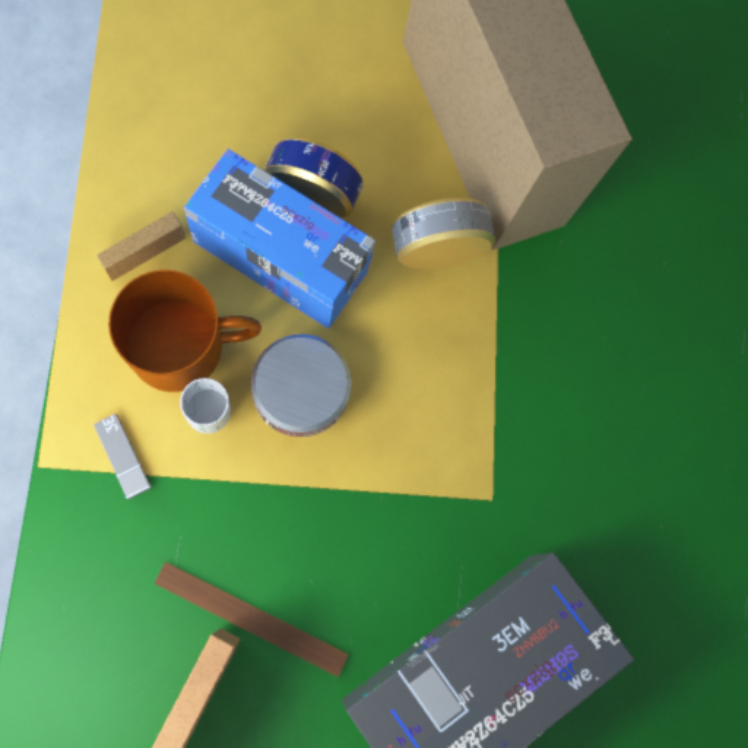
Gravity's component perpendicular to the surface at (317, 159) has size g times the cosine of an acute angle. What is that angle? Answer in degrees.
4
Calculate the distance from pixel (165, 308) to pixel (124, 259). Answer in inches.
2
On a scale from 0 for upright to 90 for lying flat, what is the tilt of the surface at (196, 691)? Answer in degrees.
90
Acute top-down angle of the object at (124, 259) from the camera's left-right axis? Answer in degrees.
33
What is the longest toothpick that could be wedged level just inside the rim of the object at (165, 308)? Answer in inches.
3
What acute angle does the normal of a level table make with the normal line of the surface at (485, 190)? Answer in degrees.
90
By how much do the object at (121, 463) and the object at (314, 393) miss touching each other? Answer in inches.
4
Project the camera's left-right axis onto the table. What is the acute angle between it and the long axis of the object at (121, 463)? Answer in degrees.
62
